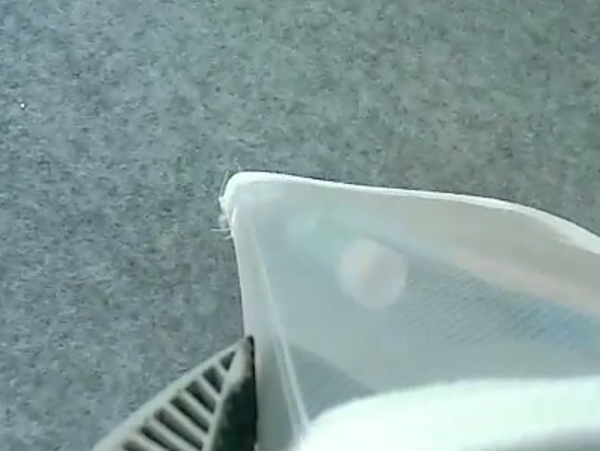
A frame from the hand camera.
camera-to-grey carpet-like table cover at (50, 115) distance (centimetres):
31.1
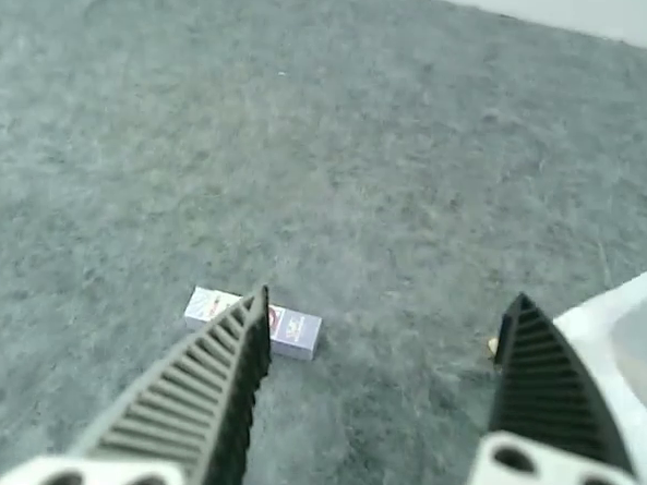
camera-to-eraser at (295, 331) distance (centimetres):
21.1
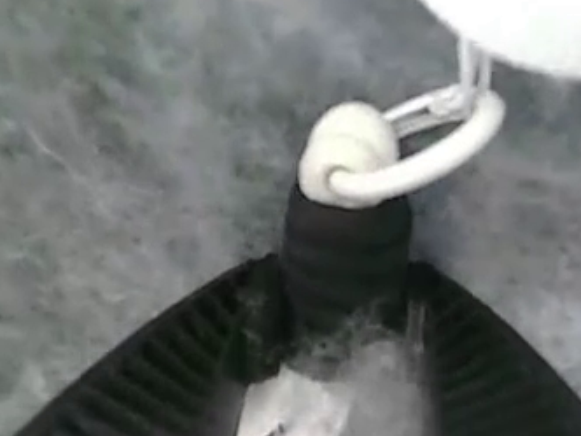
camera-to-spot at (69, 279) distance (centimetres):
12.3
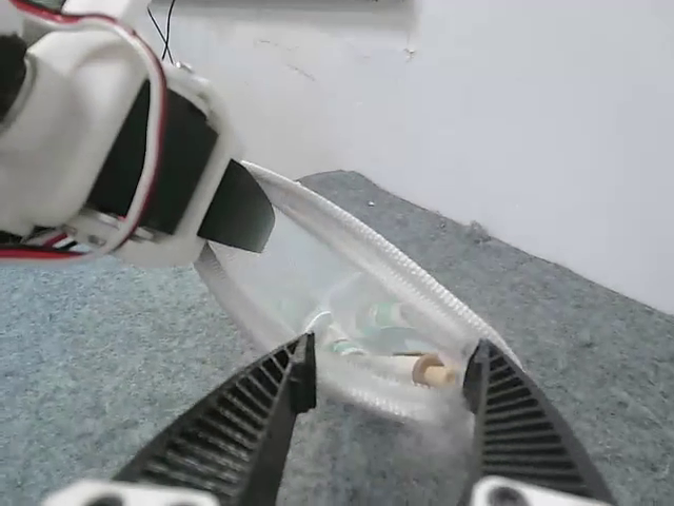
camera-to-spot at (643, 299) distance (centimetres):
42.7
